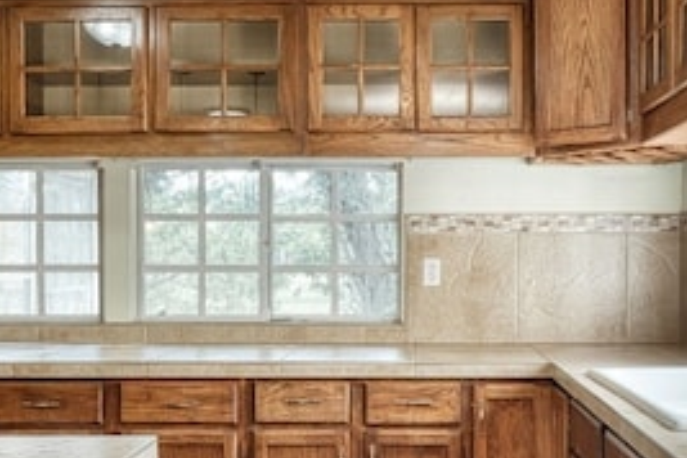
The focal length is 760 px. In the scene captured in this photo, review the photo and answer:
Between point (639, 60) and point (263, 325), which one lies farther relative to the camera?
point (263, 325)

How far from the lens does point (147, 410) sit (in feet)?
8.72

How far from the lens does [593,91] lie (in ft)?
8.51

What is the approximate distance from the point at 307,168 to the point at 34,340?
52.3 inches

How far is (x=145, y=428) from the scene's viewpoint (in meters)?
2.65

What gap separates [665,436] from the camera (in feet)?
4.84

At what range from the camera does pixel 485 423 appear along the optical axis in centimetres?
255

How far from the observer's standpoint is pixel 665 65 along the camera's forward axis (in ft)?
7.51

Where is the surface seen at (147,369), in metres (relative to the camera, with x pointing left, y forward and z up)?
(0.67, 2.65, -0.48)

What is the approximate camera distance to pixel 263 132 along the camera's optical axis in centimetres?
291

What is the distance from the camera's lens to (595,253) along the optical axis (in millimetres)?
3045

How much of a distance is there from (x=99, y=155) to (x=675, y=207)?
2.29 metres

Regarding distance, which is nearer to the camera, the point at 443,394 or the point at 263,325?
the point at 443,394

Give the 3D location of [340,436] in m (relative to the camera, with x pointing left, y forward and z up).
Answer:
(0.00, 2.60, -0.71)

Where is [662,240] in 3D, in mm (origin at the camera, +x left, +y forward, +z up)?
(-1302, 3024, -49)

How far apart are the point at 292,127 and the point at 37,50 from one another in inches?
40.9

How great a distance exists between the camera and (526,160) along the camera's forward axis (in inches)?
121

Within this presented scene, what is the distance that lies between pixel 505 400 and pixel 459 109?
3.55 ft

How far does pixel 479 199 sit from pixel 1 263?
2.03m

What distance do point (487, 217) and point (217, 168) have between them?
1.14 meters

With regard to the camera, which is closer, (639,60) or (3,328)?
(639,60)
